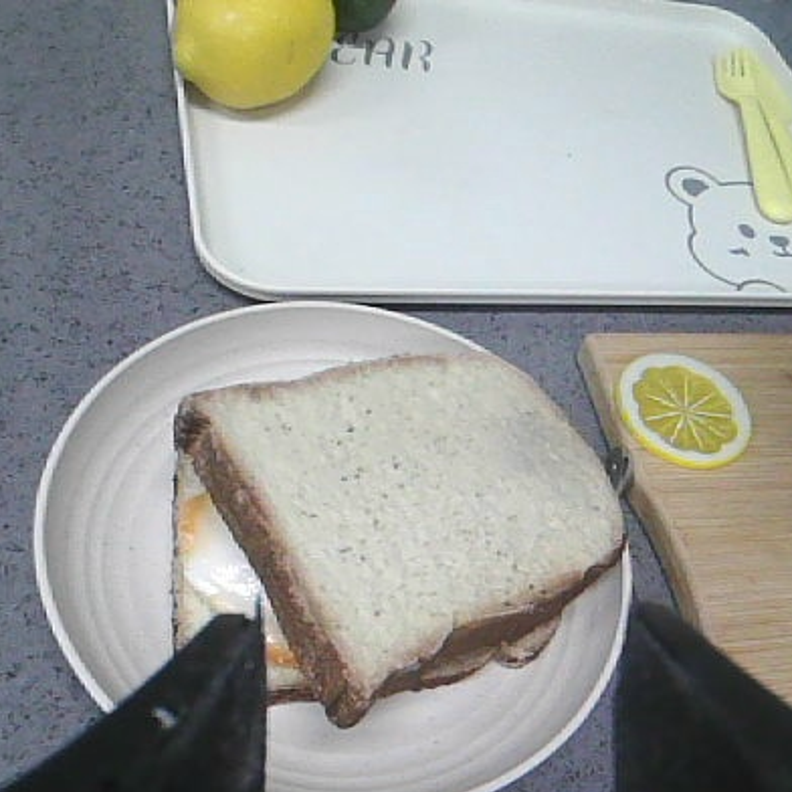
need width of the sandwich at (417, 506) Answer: 15.4 centimetres
